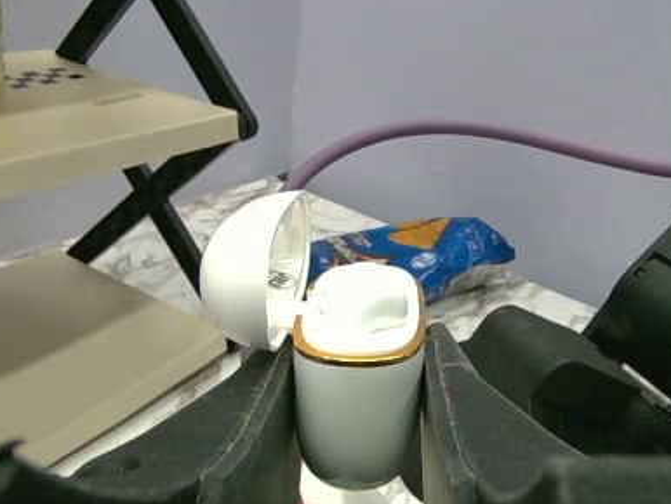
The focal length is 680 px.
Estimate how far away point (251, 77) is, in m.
0.955
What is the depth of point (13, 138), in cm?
42.1
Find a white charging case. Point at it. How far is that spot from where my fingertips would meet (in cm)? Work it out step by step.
Where the fingertips would meet: pixel (364, 339), depth ~ 14.9 cm
White charging case: pixel (360, 324), depth ~ 11.0 cm
Ahead = object depth - fingertip depth = 11.0 - 14.9 = -3.9 cm
Right of the fingertips ~ 0.1 cm
Down from the fingertips ~ -0.7 cm
Straight-line distance = sqrt(ahead**2 + right**2 + down**2) = sqrt((-3.9)**2 + 0.1**2 + (-0.7)**2) = 4.0 cm
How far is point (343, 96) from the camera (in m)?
0.991
